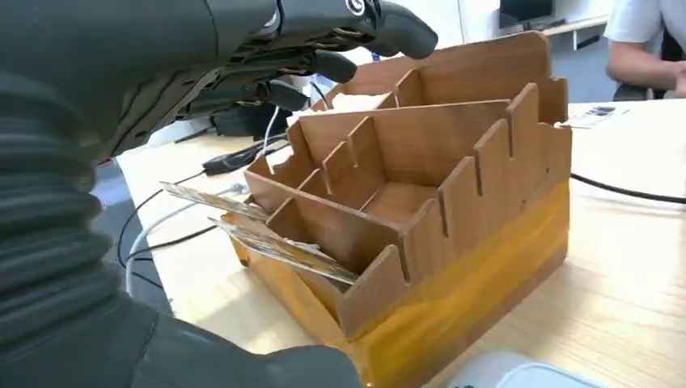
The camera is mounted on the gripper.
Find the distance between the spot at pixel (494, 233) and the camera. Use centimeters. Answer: Roughly 16.9 centimeters from the viewpoint.
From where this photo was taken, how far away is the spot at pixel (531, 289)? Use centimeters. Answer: The spot at pixel (531, 289) sits about 20.2 centimeters away.
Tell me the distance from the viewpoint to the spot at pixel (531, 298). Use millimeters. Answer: 200 millimeters or so.
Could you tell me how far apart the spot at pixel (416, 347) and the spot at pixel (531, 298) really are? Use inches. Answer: Looks like 3.5 inches.
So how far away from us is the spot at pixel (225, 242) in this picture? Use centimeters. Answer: 36.8 centimeters from the camera.
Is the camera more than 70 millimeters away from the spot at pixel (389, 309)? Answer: Yes.
